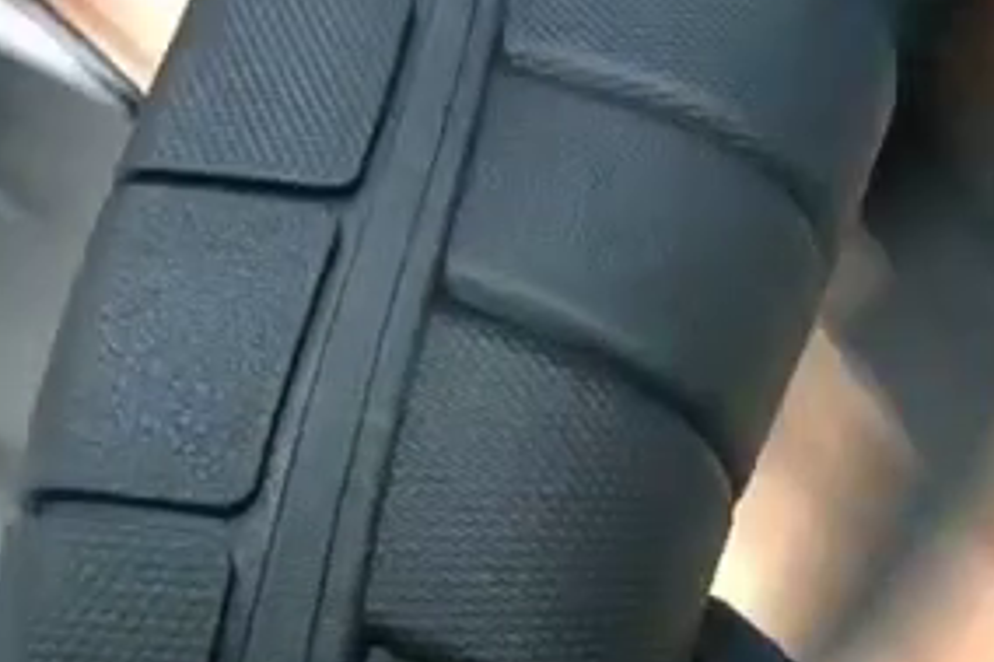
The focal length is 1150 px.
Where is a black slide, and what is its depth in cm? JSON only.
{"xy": [484, 197], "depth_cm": 9.2}
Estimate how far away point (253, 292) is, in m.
0.09
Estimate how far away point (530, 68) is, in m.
0.10
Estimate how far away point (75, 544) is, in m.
0.08
